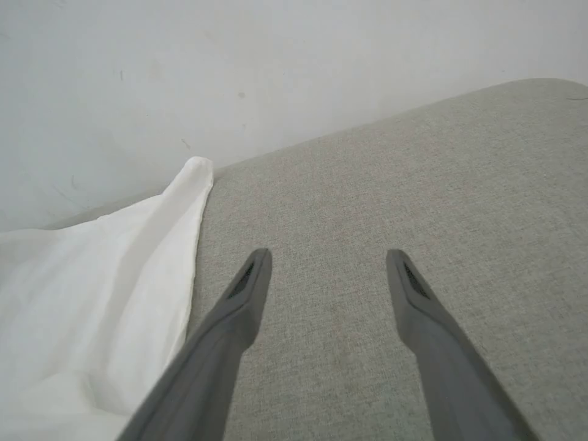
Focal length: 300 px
If you measured from the camera, how much farther would the spot at pixel column 192, row 138 be than the spot at pixel column 193, row 318 in mm? Digits only.
=> 330
If you measured from the camera, how much farther would the spot at pixel column 160, row 75 be than the spot at pixel column 527, row 281 in mm? Digits only.
=> 313
If you measured from the camera, how much farther would the spot at pixel column 193, row 297 be than the spot at pixel column 543, row 388 in mm? Digits only.
=> 110
More than 300 millimeters between the camera and the spot at pixel column 517, row 344? Return a boolean.
=> False
